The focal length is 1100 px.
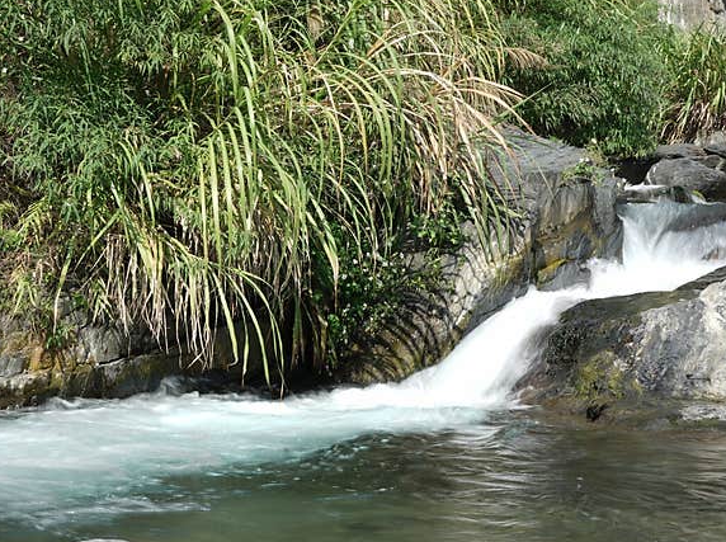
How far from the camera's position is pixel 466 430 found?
6.02 meters

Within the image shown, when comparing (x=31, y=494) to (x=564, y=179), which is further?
(x=564, y=179)

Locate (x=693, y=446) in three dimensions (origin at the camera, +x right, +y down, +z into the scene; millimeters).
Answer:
(1672, 886, 5526)

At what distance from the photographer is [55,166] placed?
6.58 meters

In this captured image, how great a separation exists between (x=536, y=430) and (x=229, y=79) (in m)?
2.72

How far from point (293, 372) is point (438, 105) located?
1.97m

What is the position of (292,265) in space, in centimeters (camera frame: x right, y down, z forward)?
(-42, -3, 653)

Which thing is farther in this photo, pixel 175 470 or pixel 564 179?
pixel 564 179

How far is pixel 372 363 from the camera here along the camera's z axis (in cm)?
725

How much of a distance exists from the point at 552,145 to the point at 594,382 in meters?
2.67

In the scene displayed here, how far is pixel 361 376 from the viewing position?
723cm

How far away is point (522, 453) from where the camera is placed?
5.44 meters

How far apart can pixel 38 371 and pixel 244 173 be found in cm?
171

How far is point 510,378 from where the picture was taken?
274 inches

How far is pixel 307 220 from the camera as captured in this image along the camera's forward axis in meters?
6.65

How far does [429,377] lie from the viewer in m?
7.21

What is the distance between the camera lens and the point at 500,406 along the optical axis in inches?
264

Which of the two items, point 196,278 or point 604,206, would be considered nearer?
point 196,278

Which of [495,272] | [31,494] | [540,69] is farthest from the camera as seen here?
[540,69]

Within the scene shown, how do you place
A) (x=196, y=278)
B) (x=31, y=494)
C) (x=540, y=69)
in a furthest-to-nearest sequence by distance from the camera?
(x=540, y=69)
(x=196, y=278)
(x=31, y=494)

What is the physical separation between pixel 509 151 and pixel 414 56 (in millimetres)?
904

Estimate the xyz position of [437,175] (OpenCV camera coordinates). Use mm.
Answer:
(484, -619, 7153)

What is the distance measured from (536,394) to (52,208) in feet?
10.4
